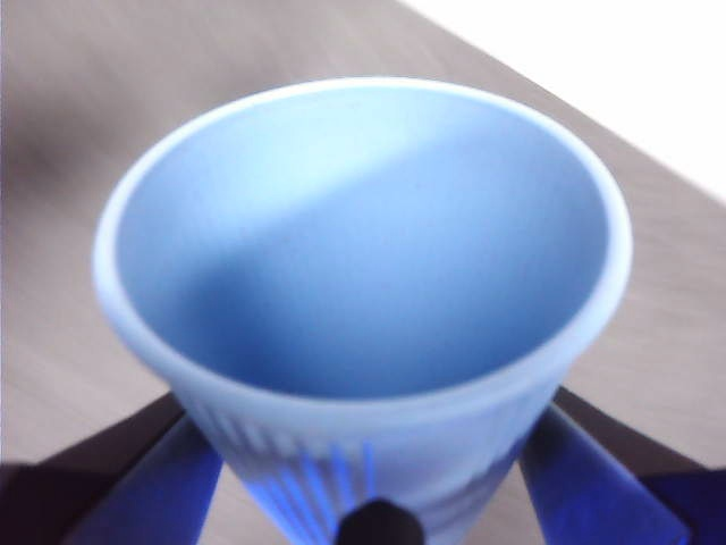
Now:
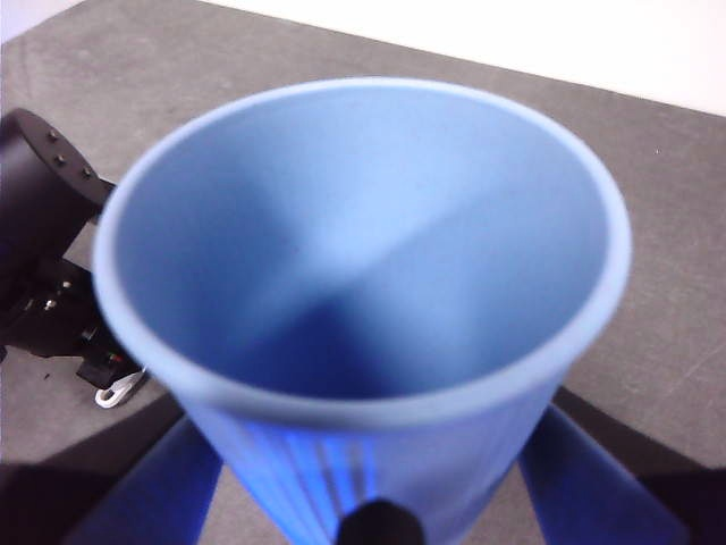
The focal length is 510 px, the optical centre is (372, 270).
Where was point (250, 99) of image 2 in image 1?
moved
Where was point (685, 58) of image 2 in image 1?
[585, 56]
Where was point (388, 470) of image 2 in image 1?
moved
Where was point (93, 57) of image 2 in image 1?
out of view
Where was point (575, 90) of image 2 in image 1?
[481, 60]
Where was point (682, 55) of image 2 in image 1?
[583, 52]
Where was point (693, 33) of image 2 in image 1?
[598, 33]
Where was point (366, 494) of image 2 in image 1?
moved
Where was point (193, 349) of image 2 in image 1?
on the gripper
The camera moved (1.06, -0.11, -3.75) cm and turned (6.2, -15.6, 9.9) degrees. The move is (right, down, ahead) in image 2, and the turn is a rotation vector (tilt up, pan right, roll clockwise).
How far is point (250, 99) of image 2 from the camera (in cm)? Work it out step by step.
Match in image 1: it moved, so can't triangulate
Depth by eye ~ 9.8 cm
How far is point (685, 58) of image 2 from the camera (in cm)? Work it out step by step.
Match in image 1: (585, 56)
Lens distortion: small
Corrected for the turn = (585, 56) rotated by (-6.2, 15.6, -9.9) degrees = (715, 42)
Parallax in x = 715 - 685 = 30 px
Pixels from centre = 715 - 372 = 343 px
Depth = (focal length * move right - pixels from centre * move ahead) / parallax = (510 * 1.06 - 343 * (-3.75)) / 30 = (540.6 - (-1286.25)) / 30 = 1826.85 / 30 = 60.9 cm
